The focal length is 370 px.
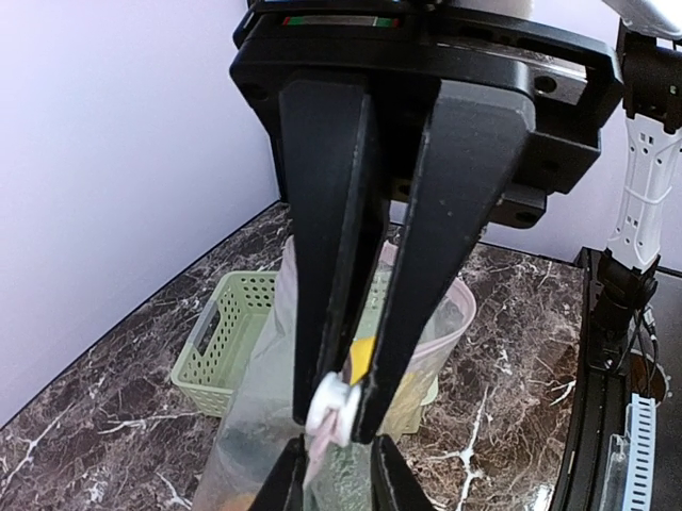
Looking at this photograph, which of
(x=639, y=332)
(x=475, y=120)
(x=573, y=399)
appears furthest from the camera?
(x=639, y=332)

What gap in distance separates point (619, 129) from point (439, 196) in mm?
666

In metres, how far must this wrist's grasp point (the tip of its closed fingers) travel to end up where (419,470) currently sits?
0.318

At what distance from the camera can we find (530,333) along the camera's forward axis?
47.1 cm

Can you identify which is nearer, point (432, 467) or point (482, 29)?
point (482, 29)

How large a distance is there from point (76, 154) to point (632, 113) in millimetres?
743

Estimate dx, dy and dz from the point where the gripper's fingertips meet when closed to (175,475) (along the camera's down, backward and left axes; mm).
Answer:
(205, -261, 188)

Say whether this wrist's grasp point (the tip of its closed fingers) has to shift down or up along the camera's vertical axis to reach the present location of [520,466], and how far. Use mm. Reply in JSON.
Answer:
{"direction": "down", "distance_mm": 177}

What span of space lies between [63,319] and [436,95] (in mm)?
674

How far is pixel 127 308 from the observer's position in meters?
0.625

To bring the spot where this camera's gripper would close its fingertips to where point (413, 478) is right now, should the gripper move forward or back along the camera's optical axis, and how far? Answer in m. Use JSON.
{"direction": "back", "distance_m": 0.024}

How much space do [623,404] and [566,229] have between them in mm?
384

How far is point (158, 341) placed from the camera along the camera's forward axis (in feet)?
1.781

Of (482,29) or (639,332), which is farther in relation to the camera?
(639,332)

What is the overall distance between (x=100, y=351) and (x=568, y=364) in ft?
2.395

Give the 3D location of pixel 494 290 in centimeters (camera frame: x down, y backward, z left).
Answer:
(5.4, -55.7, -26.7)

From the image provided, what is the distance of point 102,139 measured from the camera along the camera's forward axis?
0.511 m

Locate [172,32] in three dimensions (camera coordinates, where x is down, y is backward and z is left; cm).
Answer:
(-42.4, -55.5, 30.2)

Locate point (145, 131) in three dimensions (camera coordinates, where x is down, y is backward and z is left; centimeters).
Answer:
(-22.8, -57.9, 33.9)

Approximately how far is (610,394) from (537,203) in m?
0.440

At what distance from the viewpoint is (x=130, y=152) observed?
1.854 ft

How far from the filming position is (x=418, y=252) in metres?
0.066

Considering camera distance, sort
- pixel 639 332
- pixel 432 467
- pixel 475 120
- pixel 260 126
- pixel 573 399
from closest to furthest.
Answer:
pixel 475 120 → pixel 432 467 → pixel 573 399 → pixel 639 332 → pixel 260 126

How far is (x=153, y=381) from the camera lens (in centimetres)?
47.3

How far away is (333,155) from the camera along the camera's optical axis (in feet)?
0.229

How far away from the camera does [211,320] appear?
1.538ft

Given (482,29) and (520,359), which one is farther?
(520,359)
